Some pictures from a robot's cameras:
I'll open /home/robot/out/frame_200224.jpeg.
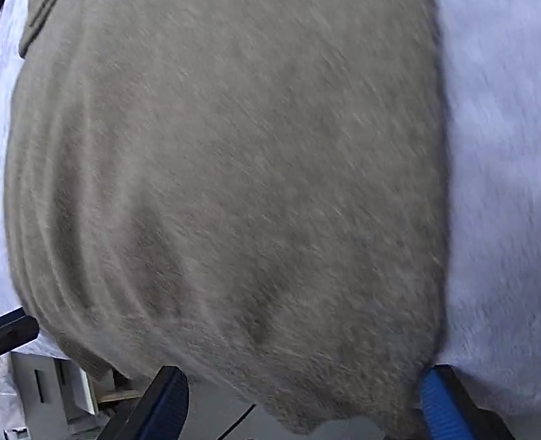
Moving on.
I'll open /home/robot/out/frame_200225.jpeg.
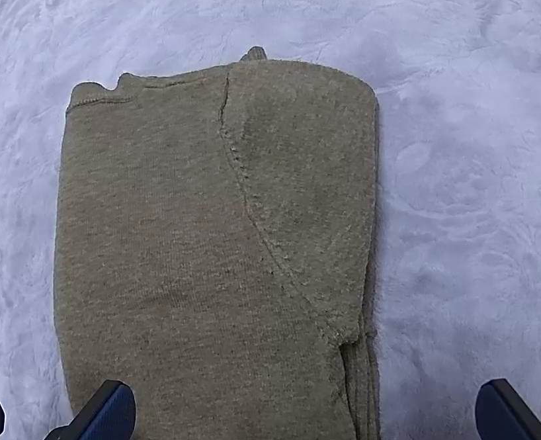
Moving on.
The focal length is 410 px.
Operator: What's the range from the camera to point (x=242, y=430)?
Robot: About 21.8 centimeters.
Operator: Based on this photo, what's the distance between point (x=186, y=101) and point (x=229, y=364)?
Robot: About 17.7 centimeters.
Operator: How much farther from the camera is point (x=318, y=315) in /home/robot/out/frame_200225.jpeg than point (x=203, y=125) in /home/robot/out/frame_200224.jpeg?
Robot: 10.5 centimeters.
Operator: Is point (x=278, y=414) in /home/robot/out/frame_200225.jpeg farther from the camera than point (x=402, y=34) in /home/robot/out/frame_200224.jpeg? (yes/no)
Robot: Yes.
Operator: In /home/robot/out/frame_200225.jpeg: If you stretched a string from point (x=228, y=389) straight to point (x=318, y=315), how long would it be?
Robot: About 7.0 centimeters.
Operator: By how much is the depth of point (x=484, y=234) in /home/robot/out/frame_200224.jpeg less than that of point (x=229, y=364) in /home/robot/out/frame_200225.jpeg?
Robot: 15.4 centimeters.
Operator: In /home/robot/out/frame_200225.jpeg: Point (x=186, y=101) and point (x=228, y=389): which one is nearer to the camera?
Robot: Point (x=228, y=389).
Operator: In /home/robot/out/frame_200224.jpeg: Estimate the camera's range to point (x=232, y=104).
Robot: About 10.5 centimeters.
